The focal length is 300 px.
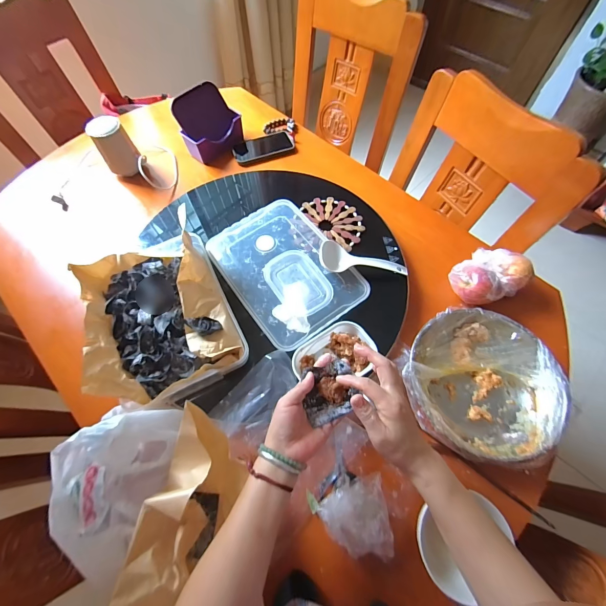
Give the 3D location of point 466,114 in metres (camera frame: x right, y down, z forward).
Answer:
(0.366, -0.423, 0.683)

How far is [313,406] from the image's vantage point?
441 mm

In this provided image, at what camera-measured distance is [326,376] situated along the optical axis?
0.44 m

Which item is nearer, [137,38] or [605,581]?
[605,581]

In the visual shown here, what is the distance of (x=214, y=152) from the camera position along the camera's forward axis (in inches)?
35.34

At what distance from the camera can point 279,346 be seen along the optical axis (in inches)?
23.08

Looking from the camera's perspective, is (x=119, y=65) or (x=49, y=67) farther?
(x=119, y=65)

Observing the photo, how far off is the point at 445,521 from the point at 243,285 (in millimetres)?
511

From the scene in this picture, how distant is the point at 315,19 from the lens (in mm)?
1001

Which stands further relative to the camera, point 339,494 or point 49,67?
point 49,67

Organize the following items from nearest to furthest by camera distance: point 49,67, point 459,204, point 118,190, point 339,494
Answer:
point 339,494 → point 459,204 → point 118,190 → point 49,67

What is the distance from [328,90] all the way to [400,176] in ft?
1.68

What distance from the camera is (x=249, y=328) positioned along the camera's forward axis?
62.2cm

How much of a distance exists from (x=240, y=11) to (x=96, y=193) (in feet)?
5.09

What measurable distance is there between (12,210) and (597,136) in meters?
2.78

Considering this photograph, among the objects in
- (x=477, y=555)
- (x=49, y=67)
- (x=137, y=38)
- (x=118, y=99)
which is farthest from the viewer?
(x=137, y=38)

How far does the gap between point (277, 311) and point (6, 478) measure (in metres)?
0.65

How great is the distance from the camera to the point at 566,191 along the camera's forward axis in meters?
0.59

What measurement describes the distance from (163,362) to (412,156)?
0.82m

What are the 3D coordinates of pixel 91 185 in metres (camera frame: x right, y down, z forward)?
(-0.675, -0.377, 0.971)

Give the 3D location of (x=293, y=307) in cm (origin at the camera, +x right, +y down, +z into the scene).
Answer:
(-2.0, 0.9, 62.1)

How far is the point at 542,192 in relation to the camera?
0.63 m

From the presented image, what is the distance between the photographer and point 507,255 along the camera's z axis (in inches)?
25.44
